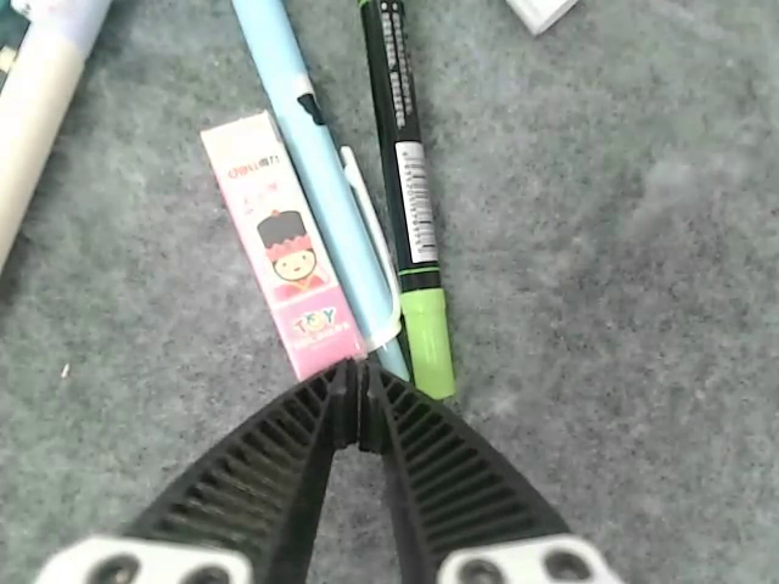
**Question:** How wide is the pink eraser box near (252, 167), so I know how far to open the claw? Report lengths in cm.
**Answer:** Approximately 1.6 cm.

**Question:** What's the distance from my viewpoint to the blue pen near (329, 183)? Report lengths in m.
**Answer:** Approximately 0.128 m.

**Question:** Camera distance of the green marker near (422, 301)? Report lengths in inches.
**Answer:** Approximately 5.0 in.

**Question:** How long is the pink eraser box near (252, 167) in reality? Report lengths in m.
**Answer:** Approximately 0.058 m.

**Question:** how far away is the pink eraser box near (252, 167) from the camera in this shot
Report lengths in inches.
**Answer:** Approximately 4.7 in.

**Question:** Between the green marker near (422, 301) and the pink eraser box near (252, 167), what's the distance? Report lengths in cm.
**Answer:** Approximately 4.8 cm.

